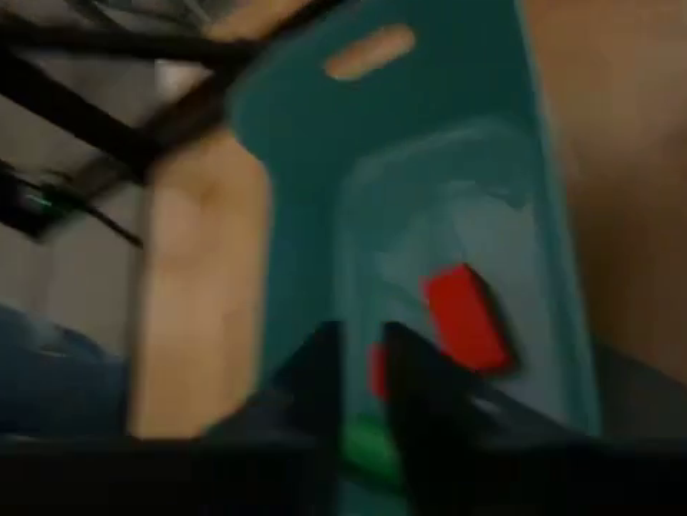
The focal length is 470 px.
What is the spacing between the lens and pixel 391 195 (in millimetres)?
344

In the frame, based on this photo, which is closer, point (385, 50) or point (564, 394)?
point (564, 394)

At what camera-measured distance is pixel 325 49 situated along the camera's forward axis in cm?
28.5

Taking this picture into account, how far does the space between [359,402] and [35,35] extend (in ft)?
1.41

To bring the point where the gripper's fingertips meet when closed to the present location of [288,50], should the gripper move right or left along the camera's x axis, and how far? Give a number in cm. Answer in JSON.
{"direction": "left", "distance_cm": 3.9}

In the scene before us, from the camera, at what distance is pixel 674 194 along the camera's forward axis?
263 mm

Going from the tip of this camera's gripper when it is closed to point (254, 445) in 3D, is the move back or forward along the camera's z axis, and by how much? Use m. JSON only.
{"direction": "back", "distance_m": 0.073}

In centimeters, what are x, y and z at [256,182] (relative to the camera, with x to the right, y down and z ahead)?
(-8.6, -7.4, 45.7)

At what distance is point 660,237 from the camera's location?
0.26 m

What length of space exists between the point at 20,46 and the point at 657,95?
0.51m

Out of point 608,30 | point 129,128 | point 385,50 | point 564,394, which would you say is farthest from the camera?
point 129,128

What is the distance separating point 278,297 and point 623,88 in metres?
0.26

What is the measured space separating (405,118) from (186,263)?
0.28 m

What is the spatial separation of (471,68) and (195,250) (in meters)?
0.32

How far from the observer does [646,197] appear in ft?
0.89

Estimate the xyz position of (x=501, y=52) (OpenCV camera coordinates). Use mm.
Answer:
(90, -117, 269)

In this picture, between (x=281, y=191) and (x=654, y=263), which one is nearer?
(x=654, y=263)

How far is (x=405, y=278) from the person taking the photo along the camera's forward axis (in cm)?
31.7

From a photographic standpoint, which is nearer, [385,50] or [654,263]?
[654,263]

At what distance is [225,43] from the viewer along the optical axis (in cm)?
45.1

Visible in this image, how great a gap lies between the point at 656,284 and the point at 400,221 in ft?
0.51

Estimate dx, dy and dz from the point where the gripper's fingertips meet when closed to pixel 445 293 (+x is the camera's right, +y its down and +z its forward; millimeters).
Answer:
(56, 2, 171)

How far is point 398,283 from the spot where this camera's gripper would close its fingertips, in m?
0.21

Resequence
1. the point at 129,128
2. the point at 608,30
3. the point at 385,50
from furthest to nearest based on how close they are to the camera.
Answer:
the point at 129,128 → the point at 385,50 → the point at 608,30

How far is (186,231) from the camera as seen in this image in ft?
1.62

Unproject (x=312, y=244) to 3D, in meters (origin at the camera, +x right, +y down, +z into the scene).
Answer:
(-0.023, -0.010, 0.345)

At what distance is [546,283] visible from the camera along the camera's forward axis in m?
0.27
